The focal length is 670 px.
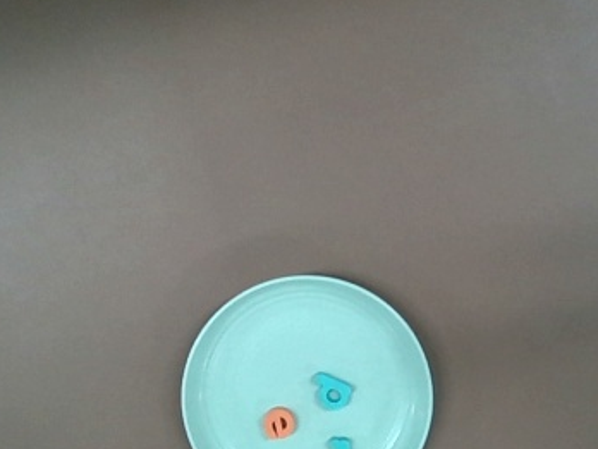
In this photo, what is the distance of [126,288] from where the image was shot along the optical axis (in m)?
0.55

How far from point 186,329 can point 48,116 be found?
0.21 metres

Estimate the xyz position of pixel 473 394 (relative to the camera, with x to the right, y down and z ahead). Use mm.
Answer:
(143, 139, 540)

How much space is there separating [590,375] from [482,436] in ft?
0.33

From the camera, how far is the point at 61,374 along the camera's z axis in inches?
21.88

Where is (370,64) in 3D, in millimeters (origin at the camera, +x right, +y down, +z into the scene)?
(57, -127, 533)

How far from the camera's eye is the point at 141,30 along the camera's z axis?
21.31 inches

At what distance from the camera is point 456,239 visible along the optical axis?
53.6cm

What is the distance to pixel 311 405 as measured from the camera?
542 mm

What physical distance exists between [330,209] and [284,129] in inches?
2.91

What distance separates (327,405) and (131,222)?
219mm

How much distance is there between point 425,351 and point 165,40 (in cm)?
32.9

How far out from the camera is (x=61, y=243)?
55.1 cm

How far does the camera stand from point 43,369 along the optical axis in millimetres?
556

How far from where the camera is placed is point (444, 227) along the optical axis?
53.6 cm

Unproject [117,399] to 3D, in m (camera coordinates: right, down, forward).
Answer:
(-0.152, 0.147, 0.554)

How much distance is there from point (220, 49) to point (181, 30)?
0.117 feet

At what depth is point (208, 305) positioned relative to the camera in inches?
21.55
